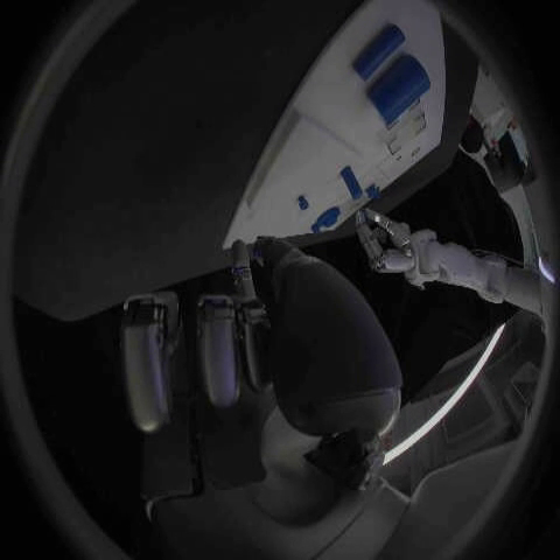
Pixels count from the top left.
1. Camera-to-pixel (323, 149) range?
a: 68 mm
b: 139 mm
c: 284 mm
b
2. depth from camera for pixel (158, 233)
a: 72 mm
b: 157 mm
b
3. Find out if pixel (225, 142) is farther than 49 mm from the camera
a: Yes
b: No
a
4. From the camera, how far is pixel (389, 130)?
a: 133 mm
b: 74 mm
a
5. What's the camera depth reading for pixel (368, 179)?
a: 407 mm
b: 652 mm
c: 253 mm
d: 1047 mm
c
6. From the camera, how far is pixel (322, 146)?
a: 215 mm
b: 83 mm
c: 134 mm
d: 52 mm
c
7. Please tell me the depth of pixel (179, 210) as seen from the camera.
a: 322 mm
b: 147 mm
b
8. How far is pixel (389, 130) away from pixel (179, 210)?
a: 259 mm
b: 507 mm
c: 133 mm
a
